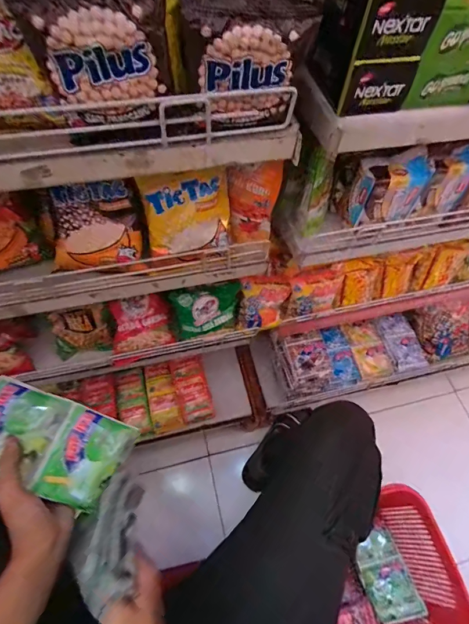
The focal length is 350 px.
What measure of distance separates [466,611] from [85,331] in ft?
2.894

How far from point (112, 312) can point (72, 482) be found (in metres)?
0.322

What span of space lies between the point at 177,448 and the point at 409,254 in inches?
28.58

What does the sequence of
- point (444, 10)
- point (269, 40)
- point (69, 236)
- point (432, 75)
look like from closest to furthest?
point (269, 40) → point (444, 10) → point (432, 75) → point (69, 236)

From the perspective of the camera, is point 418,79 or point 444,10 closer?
point 444,10

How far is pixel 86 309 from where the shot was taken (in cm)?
60.7

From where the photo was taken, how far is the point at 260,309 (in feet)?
2.192

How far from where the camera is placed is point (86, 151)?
30.3 cm

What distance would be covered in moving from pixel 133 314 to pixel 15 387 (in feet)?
0.948

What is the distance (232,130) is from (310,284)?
1.186 feet

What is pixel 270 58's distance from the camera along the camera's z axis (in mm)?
275

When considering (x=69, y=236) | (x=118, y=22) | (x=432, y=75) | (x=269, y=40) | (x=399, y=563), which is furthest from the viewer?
(x=399, y=563)

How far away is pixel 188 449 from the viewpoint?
950 mm

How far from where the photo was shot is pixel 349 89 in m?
0.336

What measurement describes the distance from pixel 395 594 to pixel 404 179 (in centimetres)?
85.0

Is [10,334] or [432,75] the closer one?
[432,75]

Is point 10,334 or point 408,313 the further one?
point 408,313

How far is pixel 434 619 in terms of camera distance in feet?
2.329

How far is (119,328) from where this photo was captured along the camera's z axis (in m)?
0.646

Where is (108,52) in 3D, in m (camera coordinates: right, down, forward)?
(-0.090, -0.186, 0.251)

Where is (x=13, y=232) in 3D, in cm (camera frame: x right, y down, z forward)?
(-27.4, -9.9, 43.4)

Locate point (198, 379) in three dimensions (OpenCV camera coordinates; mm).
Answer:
(-88, 167, 859)

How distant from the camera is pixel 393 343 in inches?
37.09
